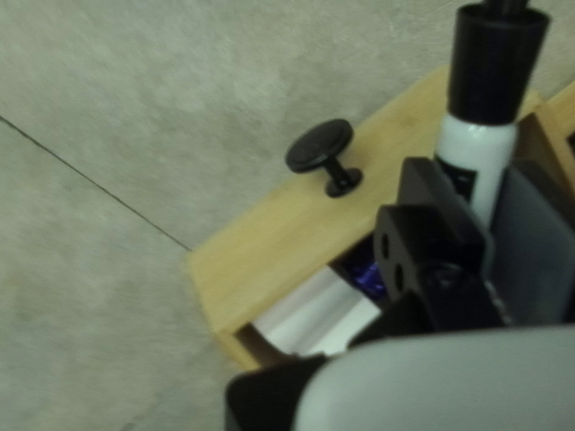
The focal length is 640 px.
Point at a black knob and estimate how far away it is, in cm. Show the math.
Location: (316, 149)
Endpoints: (309, 131), (349, 191)
Span in pixels = sqrt((349 - 309)**2 + (191 - 131)**2) = 72 px
Real span ~ 3.0 cm
Distance = focal length * real span / span in pixels = 640 * 3.0 / 72 = 26.7 cm
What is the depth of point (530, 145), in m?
0.260
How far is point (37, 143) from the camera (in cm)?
35.6
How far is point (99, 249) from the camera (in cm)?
38.7
